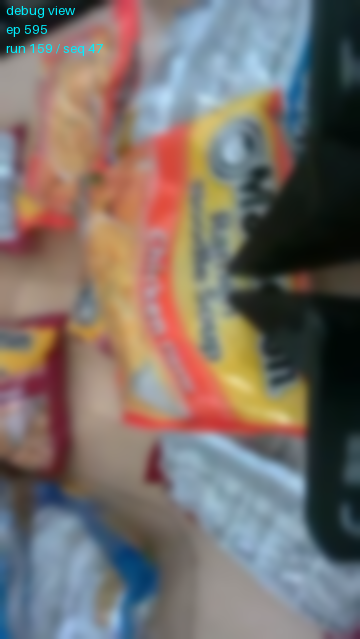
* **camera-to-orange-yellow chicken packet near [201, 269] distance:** 12.7 cm
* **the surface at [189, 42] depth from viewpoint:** 16.9 cm
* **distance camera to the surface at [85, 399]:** 24.6 cm
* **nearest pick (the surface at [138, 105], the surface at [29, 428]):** The surface at [138, 105]
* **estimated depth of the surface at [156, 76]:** 17.3 cm
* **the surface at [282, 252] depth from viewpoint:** 7.4 cm
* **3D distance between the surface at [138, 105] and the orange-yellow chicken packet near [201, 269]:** 11.0 cm
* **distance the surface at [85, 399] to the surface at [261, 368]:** 17.0 cm
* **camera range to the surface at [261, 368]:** 11.9 cm
